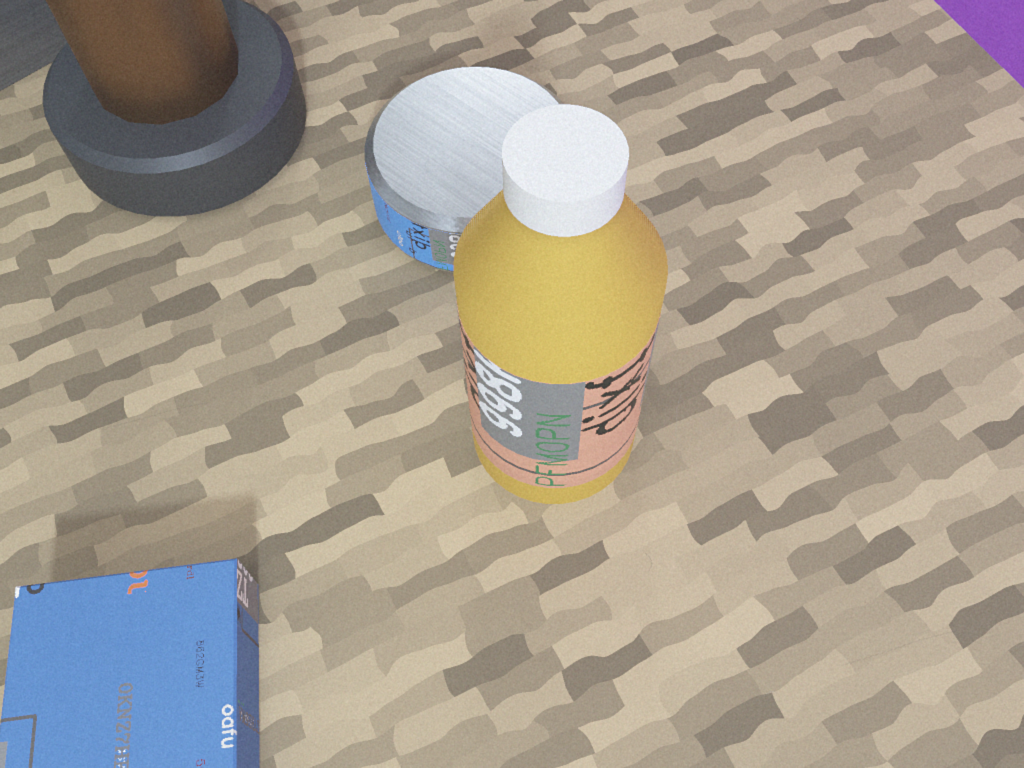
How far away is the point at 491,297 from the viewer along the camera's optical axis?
0.854ft

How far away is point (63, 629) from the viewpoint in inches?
11.98

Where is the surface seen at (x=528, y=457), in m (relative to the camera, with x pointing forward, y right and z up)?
(0.321, 0.005, -0.024)

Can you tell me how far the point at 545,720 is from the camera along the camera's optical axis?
31.7cm

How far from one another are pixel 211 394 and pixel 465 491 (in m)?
0.105

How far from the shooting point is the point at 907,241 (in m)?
0.404

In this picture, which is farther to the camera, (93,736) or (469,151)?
(469,151)

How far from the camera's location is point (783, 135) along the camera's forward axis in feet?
1.417

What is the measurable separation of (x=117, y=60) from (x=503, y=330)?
20.5 centimetres

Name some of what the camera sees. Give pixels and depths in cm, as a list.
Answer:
- bottle (558,308): 25.4 cm

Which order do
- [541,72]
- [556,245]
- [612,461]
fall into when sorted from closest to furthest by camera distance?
[556,245] → [612,461] → [541,72]

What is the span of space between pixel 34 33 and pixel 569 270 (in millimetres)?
327

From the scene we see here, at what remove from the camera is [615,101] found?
44.3 cm

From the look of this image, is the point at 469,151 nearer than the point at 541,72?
Yes

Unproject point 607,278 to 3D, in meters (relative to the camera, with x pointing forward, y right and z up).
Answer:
(0.252, 0.024, 0.027)

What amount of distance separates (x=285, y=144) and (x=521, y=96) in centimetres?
10.1

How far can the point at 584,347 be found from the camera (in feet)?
0.854

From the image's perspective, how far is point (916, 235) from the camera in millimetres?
405
